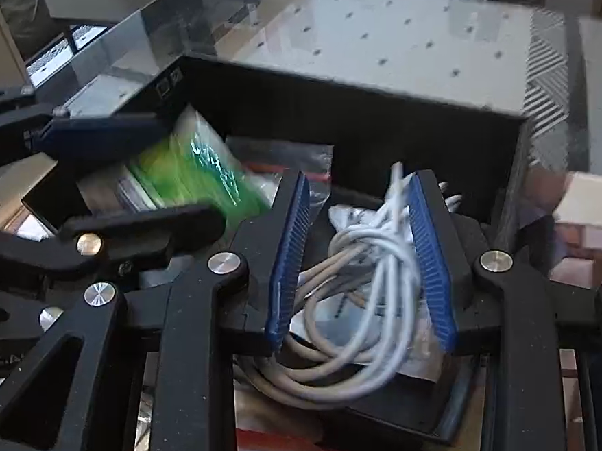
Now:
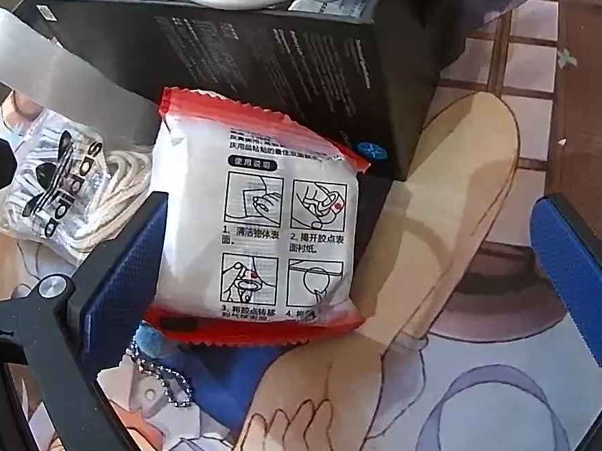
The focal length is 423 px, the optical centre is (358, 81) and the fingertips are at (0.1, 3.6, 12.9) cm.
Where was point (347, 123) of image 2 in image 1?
[377, 442]
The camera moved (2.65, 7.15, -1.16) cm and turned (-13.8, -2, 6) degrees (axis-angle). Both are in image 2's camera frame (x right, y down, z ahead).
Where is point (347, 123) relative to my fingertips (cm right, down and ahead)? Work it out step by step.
Same point in image 1: (377, 442)
Lens distortion: too large to triangulate
Depth: about 12.5 cm
Right of the camera = (x - centre x) * depth / focal length = (347 - 358) * 12.5 / 423 = -0.3 cm
Down from the camera = (y - centre y) * depth / focal length = (123 - 81) * 12.5 / 423 = 1.2 cm
Offset = (right, down, depth) - fingertips = (-0.3, 1.2, 12.5) - (0.1, 3.6, 12.9) = (-0.4, -2.4, -0.4) cm
Between the fingers? no
